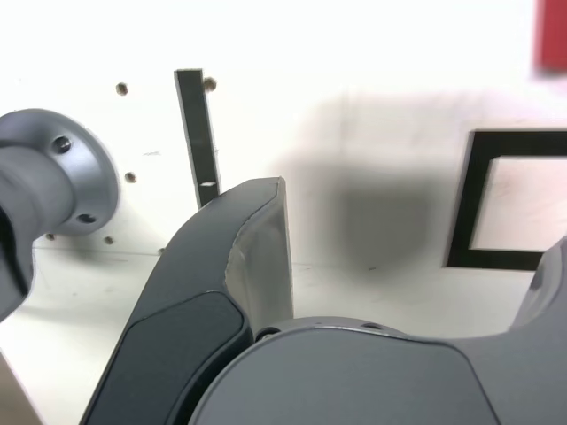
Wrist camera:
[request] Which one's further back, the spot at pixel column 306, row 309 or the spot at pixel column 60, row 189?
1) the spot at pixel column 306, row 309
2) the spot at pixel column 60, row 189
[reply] 1
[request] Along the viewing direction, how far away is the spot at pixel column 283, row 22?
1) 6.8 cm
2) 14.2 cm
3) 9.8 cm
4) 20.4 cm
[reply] 4
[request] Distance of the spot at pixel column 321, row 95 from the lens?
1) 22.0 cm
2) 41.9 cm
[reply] 1
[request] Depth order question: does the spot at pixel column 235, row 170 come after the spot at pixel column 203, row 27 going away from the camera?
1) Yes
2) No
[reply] 1
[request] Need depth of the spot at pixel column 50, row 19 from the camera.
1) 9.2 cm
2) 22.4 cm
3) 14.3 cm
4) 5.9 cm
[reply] 2
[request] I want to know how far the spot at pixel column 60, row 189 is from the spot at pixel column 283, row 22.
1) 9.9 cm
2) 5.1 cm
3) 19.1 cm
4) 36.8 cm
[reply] 3
